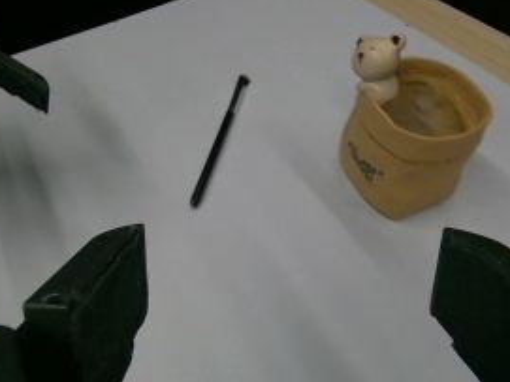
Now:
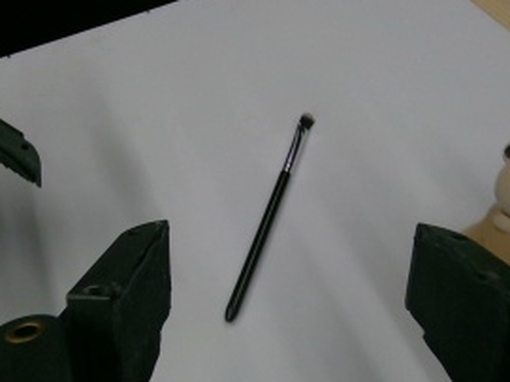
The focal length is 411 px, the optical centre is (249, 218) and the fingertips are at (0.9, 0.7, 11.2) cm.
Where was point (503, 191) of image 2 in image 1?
[354, 62]
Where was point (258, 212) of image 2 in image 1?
[211, 138]
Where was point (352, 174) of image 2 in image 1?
[280, 109]
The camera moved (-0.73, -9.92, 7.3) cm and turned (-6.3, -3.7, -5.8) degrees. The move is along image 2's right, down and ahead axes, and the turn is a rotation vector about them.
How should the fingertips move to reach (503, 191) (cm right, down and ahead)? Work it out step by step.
Same point in image 1: (354, 62)
Lens distortion: small
Without the rotation = (354, 62) rotated by (6.3, 3.7, 5.8) degrees = (408, 18)
Shift in y = 18 − 191 = -173 px
Pixels from centre = 18 − 218 = -200 px
Depth = (focal length × move down − pixels from centre × move ahead) ÷ shift = (411 × (-9.92) − (-200) × 7.3) ÷ (-173) = (-4077.12 − (-1460)) ÷ (-173) = -2617.12 ÷ (-173) = 15.1 cm
Right of the camera = (x − centre x) × depth ÷ focal length = (503 − 249) × 15.1 ÷ 411 = 9.3 cm
Down from the camera = (y − centre y) × depth ÷ focal length = (191 − 218) × 15.1 ÷ 411 = -1.0 cm
From the fingertips = (right, down, depth) − fingertips = (9.3, -1.0, 15.1) − (0.9, 0.7, 11.2) = (8.4, -1.7, 3.9) cm
Between the fingers? no
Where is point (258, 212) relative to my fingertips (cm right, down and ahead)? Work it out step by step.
Same point in image 1: (211, 138)
Lens distortion: small
Without the rotation = (211, 138) rotated by (6.3, 3.7, 5.8) degrees = (248, 88)
Shift in y = 88 − 212 = -124 px
Pixels from centre = 88 − 218 = -130 px
Depth = (focal length × move down − pixels from centre × move ahead) ÷ shift = (411 × (-9.92) − (-130) × 7.3) ÷ (-124) = (-4077.12 − (-949)) ÷ (-124) = -3128.12 ÷ (-124) = 25.2 cm
Right of the camera = (x − centre x) × depth ÷ focal length = (258 − 249) × 25.2 ÷ 411 = 0.6 cm
Down from the camera = (y − centre y) × depth ÷ focal length = (212 − 218) × 25.2 ÷ 411 = -0.4 cm
From the fingertips = (right, down, depth) − fingertips = (0.6, -0.4, 25.2) − (0.9, 0.7, 11.2) = (-0.3, -1.1, 14.0) cm
Between the fingers? no
